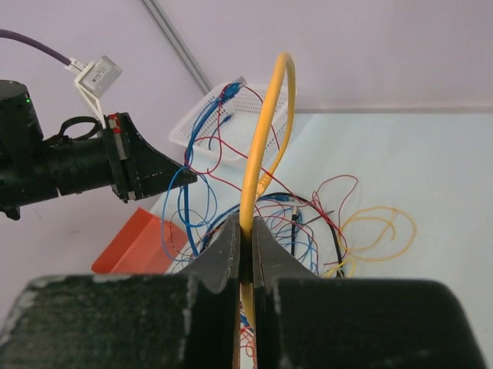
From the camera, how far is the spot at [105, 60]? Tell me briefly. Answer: Estimated at 31.7 cm.
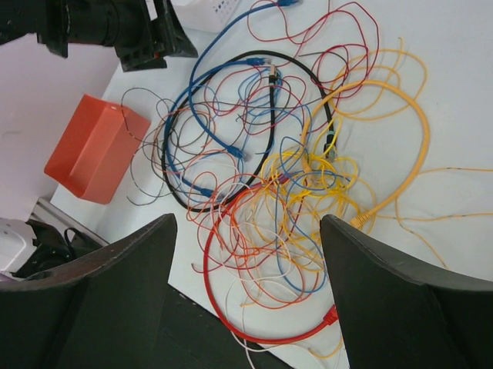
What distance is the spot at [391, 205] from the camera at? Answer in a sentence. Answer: The camera is 36.0 cm from the spot at [391, 205].
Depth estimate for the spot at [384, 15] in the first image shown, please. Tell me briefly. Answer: 55.9 cm or so.
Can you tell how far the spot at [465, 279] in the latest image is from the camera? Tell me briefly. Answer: Somewhere near 7.2 cm.
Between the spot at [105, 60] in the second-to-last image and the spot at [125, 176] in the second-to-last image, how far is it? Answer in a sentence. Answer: It's about 12.6 cm.
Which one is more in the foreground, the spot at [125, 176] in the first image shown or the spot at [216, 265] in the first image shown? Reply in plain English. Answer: Should be the spot at [216, 265] in the first image shown.
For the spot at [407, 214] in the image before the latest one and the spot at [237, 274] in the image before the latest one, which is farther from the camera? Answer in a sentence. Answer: The spot at [407, 214] in the image before the latest one sits farther back.
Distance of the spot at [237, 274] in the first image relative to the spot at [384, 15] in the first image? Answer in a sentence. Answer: My estimate is 64.5 cm.
